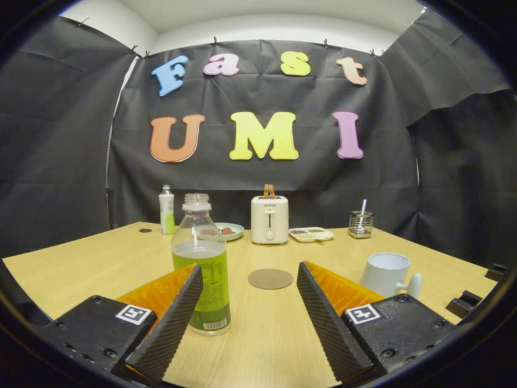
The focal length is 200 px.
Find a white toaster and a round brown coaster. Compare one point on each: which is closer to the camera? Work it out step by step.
White toaster: at (269, 219), depth ≈ 60.1 cm
Round brown coaster: at (270, 278), depth ≈ 35.9 cm
Comparison: 35.9 < 60.1
Closer: round brown coaster
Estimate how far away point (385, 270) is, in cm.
20.2
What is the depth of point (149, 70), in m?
0.920
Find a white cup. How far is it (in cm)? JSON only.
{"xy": [387, 275], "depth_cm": 19.8}
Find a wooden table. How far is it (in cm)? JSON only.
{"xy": [102, 263], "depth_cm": 31.7}
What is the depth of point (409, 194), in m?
0.834
